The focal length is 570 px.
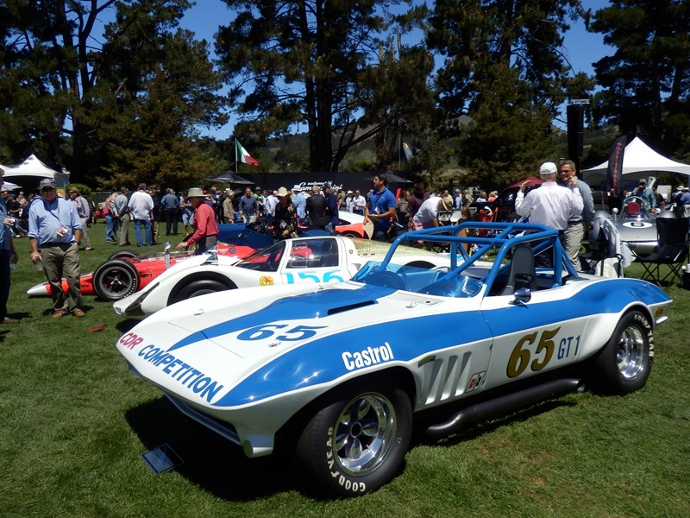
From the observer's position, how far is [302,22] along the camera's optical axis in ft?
93.7

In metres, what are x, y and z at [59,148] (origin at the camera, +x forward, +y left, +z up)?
(34.38, 17.21, 6.62)

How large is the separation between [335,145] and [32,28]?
18895 mm

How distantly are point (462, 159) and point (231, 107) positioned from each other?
12.8 metres

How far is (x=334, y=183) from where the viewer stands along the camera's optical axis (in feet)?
87.5

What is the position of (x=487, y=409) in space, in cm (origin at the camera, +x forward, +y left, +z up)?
(363, -91, -96)

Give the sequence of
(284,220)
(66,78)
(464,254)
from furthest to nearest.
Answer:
1. (66,78)
2. (284,220)
3. (464,254)

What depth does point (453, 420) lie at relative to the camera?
349cm

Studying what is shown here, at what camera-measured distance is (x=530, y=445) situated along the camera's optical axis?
3.72 metres

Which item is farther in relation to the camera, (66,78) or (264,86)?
(66,78)

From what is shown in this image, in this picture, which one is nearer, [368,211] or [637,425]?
[637,425]

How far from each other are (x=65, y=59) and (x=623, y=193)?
30105 millimetres

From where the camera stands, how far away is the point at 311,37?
2855 centimetres

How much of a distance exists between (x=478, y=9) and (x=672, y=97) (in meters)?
15.8

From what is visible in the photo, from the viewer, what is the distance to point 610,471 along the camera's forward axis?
3.38 m

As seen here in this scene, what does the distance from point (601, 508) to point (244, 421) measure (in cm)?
193

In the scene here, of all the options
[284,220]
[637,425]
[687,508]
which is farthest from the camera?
[284,220]

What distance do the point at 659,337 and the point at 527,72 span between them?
108ft

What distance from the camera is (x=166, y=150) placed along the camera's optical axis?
33.2m

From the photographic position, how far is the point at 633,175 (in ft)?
81.4

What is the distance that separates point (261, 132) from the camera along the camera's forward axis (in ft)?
91.8

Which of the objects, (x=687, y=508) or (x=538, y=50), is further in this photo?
(x=538, y=50)

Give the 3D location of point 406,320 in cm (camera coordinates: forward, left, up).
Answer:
(339, -37, -37)
